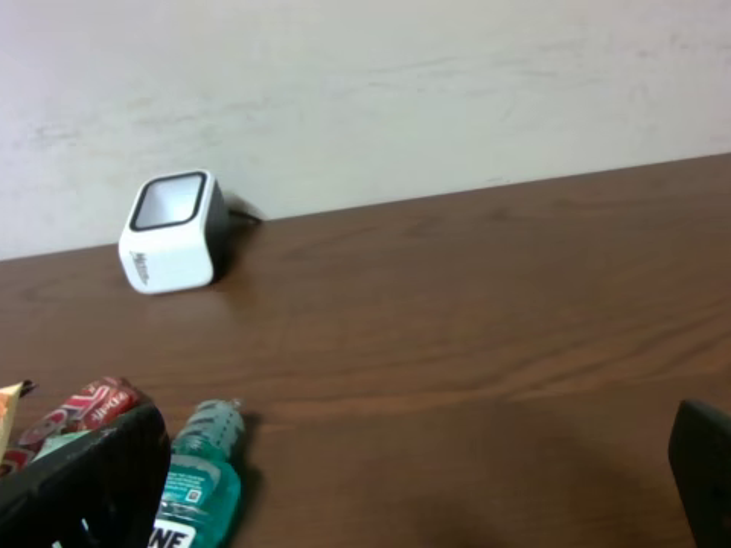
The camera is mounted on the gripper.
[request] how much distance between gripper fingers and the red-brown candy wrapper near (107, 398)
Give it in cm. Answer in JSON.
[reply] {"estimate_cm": 32.7}
